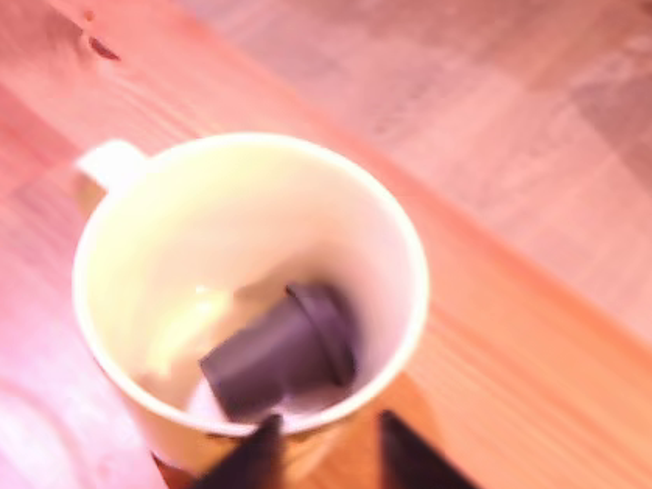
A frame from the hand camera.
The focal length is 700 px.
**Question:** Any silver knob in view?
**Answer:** No.

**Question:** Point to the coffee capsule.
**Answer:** <279, 355>

